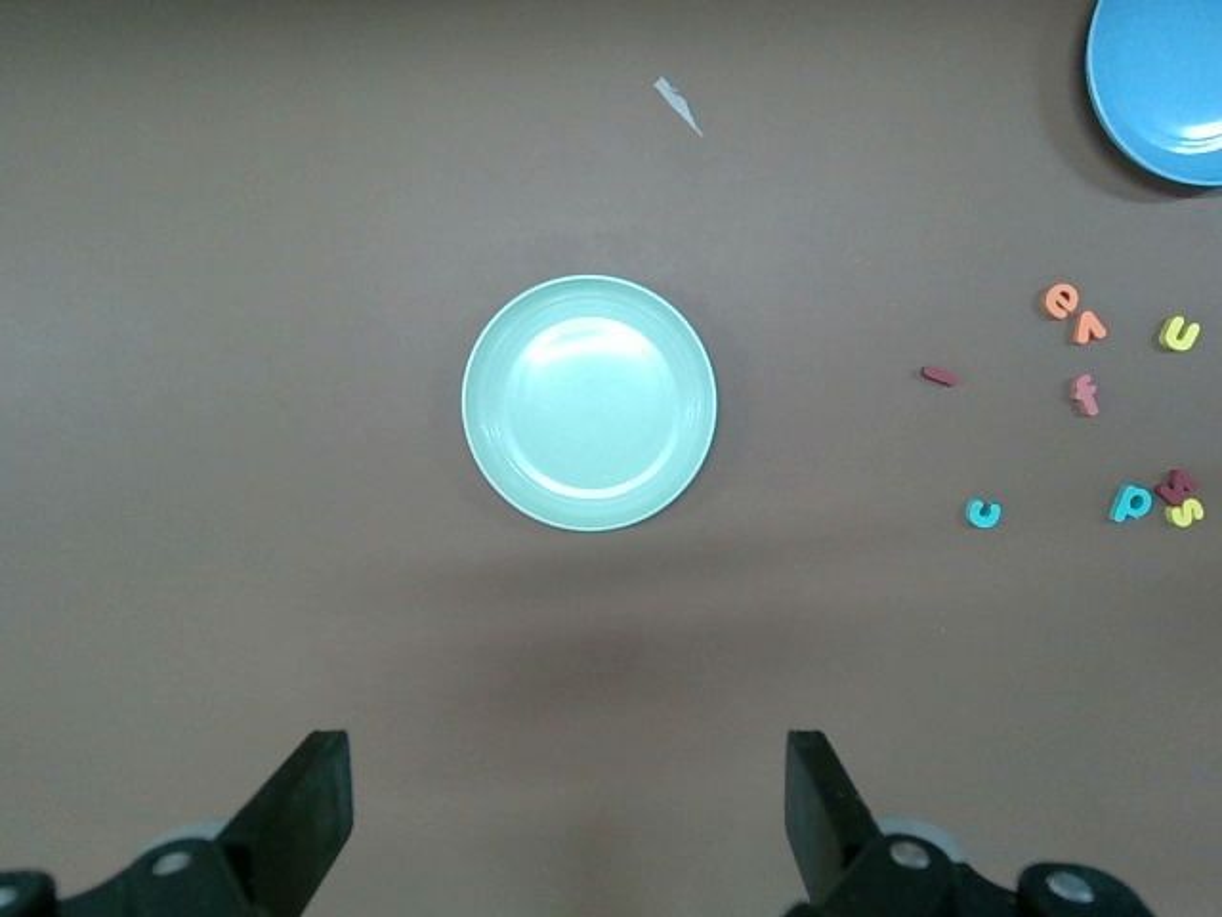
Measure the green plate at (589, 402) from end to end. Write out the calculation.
Real size: about 19.9 cm
Edge pixels: (498, 312), (679, 493)
Apparent size = sqrt((679 - 498)^2 + (493 - 312)^2) = 256 px
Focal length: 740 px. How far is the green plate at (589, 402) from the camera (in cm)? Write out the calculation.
Distance from the camera = focal length * real size / apparent size = 740 * 19.9 / 256 = 57.5 cm
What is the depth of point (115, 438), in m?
0.603
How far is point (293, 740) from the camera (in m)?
0.628
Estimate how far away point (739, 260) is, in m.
0.584
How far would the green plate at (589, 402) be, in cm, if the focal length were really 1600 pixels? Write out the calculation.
Distance from the camera = focal length * real size / apparent size = 1600 * 19.9 / 256 = 124.4 cm
